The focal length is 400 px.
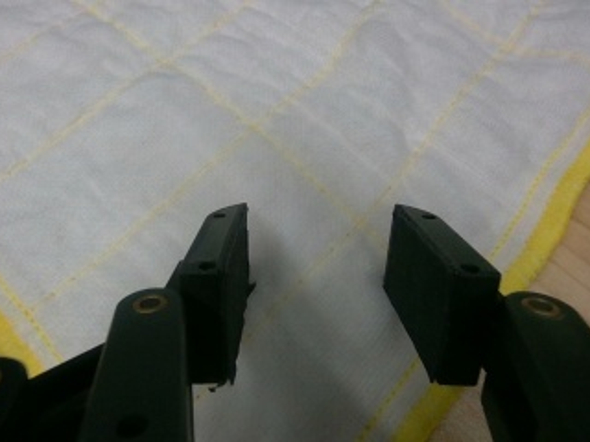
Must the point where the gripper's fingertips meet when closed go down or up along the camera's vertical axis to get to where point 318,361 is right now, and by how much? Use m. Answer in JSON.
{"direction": "down", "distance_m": 0.029}

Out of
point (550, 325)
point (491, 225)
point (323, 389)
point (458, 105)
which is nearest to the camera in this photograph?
point (550, 325)

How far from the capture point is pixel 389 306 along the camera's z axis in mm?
108

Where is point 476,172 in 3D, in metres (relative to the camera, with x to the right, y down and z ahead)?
(0.057, -0.015, 0.127)

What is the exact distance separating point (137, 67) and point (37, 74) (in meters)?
0.037

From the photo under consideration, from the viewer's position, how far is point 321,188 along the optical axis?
0.123 m

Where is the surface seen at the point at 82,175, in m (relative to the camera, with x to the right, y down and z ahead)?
(-0.068, -0.014, 0.124)

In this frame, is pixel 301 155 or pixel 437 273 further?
pixel 301 155

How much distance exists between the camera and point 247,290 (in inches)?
4.24

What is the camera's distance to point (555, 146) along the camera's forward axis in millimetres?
132

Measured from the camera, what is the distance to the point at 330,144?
130 mm

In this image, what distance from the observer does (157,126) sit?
0.133 metres

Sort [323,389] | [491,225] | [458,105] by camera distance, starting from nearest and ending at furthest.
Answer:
[323,389] < [491,225] < [458,105]

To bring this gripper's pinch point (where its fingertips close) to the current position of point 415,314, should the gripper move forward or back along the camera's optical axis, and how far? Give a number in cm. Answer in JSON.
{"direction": "back", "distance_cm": 3.1}

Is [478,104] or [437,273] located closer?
[437,273]

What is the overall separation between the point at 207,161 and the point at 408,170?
0.063m

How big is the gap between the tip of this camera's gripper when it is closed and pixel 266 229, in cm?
1.4

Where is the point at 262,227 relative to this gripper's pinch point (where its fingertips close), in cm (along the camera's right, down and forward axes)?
(-1.4, -0.5, 0.5)

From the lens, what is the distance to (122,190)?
0.122 m

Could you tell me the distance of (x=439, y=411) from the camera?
97 mm

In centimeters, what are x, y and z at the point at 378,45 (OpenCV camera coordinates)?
(3.1, -6.5, 14.8)

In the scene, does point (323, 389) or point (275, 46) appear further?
point (275, 46)

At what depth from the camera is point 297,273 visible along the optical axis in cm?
11.1

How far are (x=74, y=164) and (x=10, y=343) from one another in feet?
0.184

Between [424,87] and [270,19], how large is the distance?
0.209ft

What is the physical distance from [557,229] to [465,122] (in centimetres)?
4.4

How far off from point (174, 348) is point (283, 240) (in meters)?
0.062
